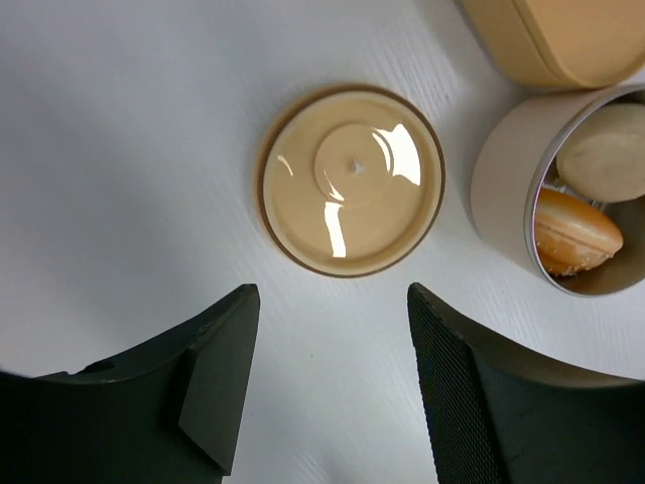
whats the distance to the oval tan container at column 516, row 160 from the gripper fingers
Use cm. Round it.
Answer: Around 13 cm
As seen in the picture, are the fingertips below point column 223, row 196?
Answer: Yes
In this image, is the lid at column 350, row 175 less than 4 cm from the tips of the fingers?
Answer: No
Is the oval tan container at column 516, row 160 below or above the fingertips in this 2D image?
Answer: Above
